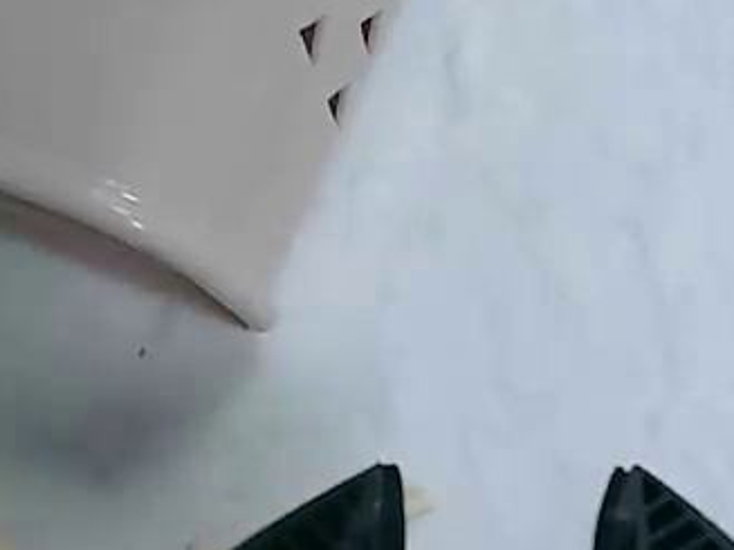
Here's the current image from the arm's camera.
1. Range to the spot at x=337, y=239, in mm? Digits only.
223
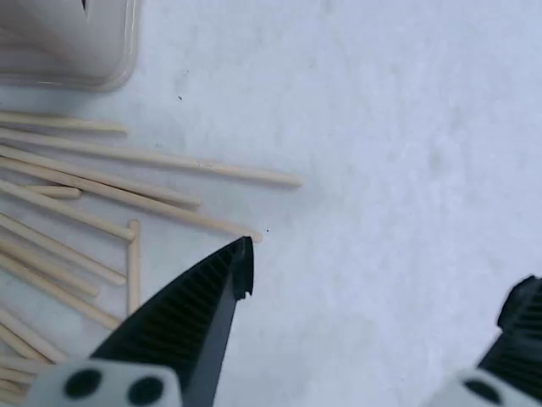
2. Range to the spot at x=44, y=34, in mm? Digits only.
139
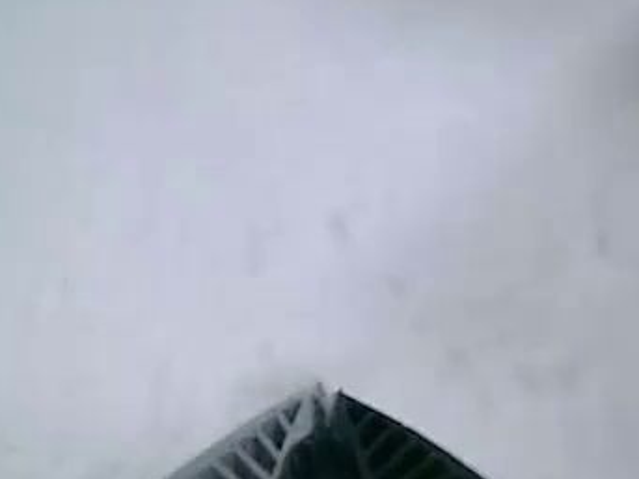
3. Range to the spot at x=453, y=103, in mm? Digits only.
228
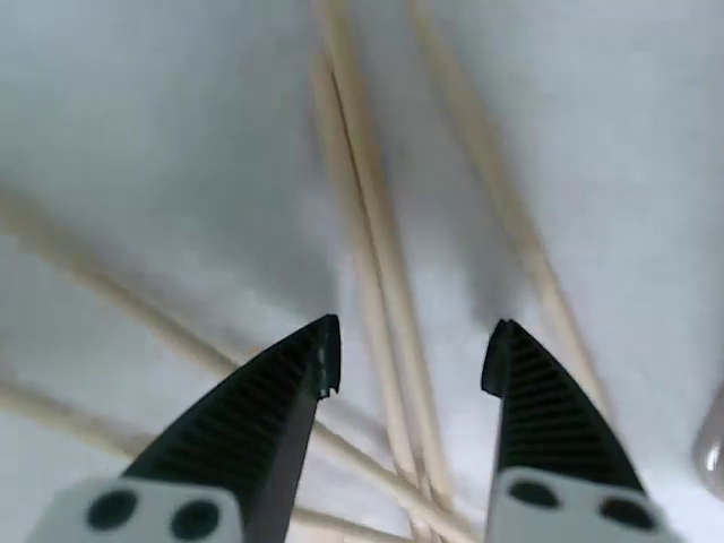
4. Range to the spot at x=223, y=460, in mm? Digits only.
88
